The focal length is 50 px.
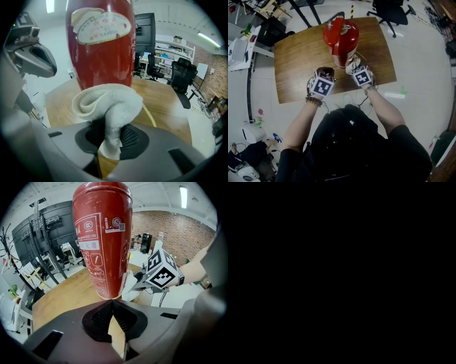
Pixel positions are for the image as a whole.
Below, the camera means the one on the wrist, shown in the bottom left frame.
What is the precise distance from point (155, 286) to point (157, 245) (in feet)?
10.093

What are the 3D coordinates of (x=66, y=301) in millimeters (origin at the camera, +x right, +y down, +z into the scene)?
(-274, 186, 241)

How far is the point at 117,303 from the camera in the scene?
0.286 feet

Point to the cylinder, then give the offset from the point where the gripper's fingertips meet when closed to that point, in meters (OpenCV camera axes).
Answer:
(103, 242), offset (-0.021, -0.097, -0.034)

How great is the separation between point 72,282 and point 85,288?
136 millimetres

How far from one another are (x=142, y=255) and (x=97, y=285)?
297.8cm

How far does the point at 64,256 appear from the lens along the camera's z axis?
1.517 m

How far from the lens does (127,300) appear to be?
23.4cm

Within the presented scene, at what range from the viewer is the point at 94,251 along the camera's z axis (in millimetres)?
86

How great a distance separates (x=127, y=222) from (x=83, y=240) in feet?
0.271

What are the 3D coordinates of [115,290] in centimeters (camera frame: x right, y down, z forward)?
(1.2, 6.4, 16.8)

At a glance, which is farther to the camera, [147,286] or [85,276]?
[85,276]

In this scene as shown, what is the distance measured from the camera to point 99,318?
6.1 centimetres

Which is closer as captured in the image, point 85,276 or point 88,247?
point 88,247

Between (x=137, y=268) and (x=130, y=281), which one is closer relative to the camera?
(x=130, y=281)

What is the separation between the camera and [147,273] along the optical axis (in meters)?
0.130

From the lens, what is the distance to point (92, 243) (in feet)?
0.254

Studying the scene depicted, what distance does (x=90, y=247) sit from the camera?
83 mm
